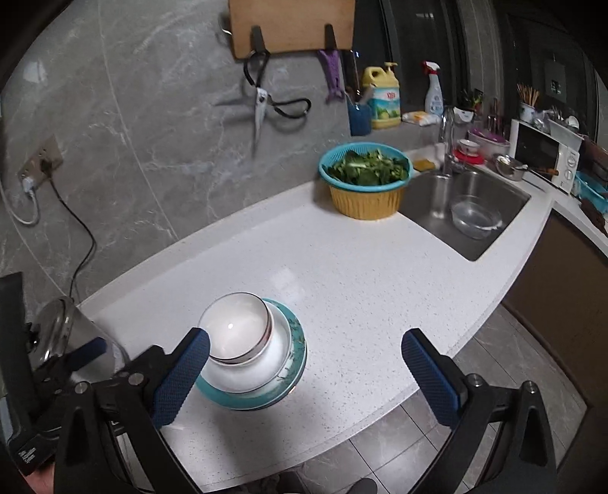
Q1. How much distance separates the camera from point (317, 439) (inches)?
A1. 11.1

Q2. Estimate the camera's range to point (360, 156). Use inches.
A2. 22.1

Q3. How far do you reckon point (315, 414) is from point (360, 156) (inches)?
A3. 23.4

